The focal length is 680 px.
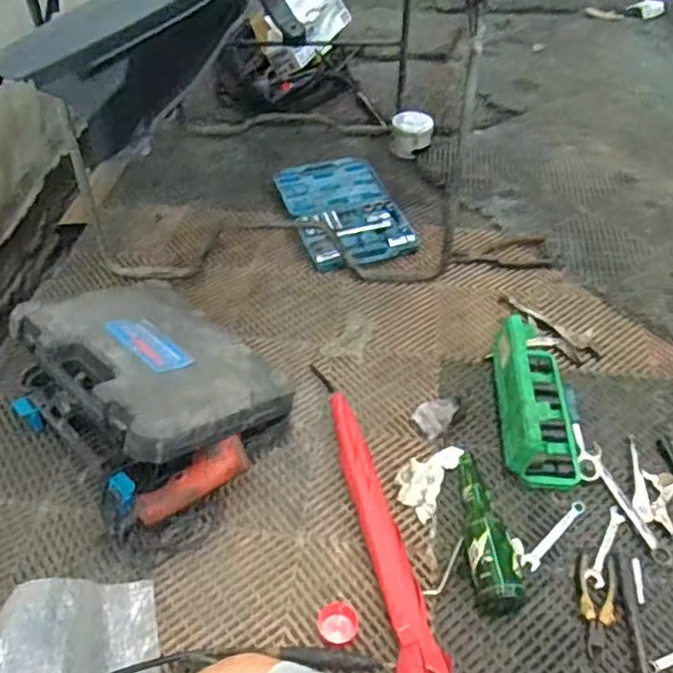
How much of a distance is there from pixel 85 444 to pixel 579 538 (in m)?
0.80

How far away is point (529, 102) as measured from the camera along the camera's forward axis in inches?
72.60

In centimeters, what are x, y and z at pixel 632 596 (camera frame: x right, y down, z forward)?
(41.9, 36.8, 96.4)

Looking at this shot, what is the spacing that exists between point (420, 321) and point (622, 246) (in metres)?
0.49

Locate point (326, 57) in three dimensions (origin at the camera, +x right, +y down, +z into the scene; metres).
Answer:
(-0.031, -0.825, 2.011)

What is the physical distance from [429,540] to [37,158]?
4.391 feet

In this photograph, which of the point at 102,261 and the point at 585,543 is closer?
the point at 585,543

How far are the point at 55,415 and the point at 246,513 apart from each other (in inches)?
14.68

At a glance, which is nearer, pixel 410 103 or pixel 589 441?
pixel 589 441

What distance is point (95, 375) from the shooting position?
3.432 feet

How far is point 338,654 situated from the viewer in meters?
0.90

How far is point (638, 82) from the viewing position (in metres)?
1.93

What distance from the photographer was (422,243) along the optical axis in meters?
1.52

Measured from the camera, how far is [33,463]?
111.6 centimetres

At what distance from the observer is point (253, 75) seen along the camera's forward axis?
1973 mm

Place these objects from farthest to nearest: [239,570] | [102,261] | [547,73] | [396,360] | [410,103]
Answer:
[547,73] > [410,103] > [102,261] > [396,360] > [239,570]

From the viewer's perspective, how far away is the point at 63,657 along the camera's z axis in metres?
0.84

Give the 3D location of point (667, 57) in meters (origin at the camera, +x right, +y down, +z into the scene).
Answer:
(0.930, -0.785, 1.913)

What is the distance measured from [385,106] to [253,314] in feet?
2.81

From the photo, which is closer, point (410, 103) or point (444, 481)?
point (444, 481)

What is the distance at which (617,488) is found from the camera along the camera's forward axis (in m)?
1.09

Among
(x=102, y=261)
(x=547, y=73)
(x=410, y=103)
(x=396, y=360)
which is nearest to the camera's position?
(x=396, y=360)

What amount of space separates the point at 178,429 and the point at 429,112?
47.64 inches
